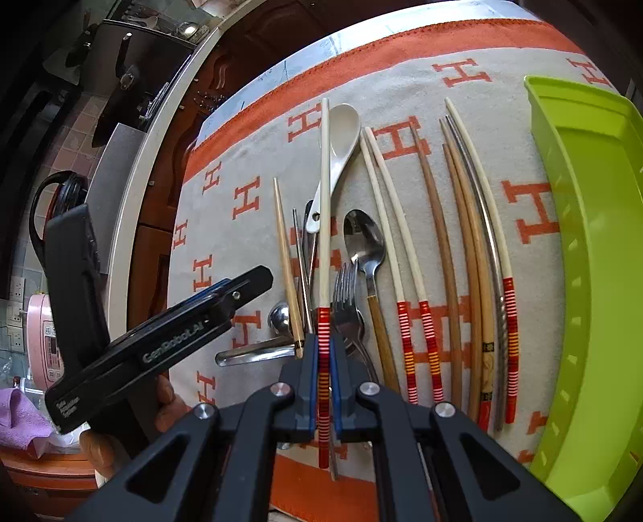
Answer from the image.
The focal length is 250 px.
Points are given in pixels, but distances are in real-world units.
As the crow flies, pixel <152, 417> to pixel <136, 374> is 2.1 inches.
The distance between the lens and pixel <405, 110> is 6.6 inches.
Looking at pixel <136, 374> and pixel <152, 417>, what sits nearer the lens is pixel <136, 374>.
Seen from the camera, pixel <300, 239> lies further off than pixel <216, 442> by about 5.7 inches.
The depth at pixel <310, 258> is 7.6 inches.
